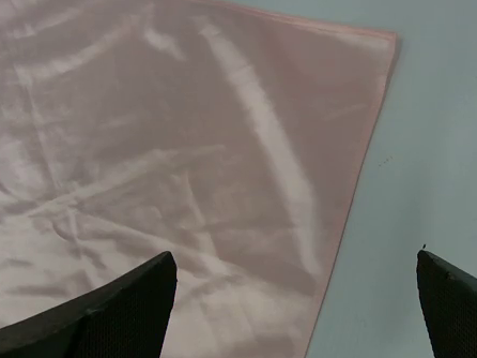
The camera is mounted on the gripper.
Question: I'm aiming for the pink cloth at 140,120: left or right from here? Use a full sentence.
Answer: Aligning the TCP with the pink cloth at 140,120 requires a shift to the left.

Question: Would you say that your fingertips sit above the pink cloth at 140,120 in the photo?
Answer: No.

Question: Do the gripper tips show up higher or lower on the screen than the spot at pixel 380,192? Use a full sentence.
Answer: The gripper tips are lower in the photo.

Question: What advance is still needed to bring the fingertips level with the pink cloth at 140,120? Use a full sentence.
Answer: The forward distance from the fingertips along the tool axis to the pink cloth at 140,120 is 22.7 cm.

